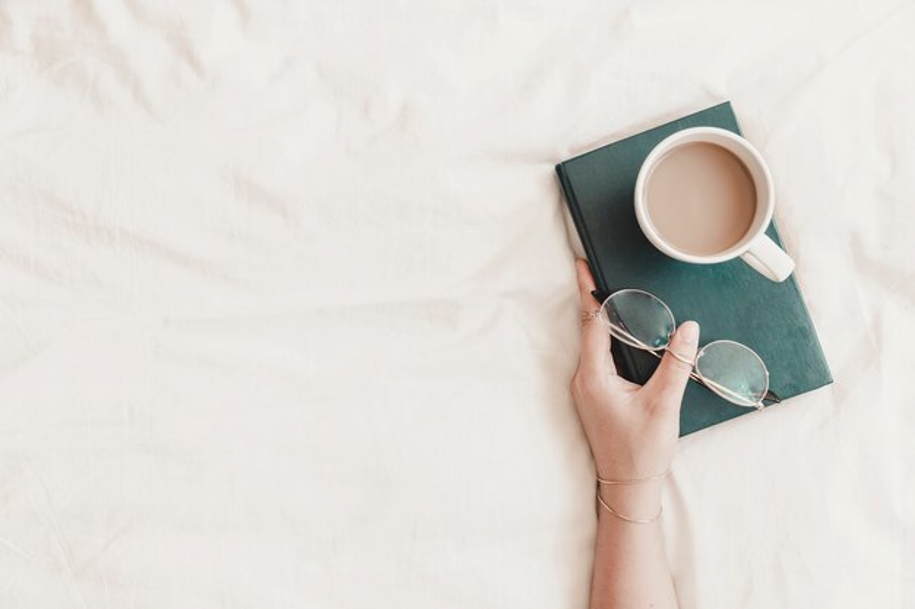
Query: I need the width of the white ceramic mug. Give it in centimetres.
Result: 8.2 centimetres
Query: Estimate the physical length of the green book from the picture. Give it in centimetres.
Result: 20.8 centimetres
Query: For a 30 centimetres opening, is the green book narrow enough? True or false?
Result: True
Query: Find the true width of the round eyeglass lens at 638,319. Give it in centimetres.
Result: 4.7 centimetres
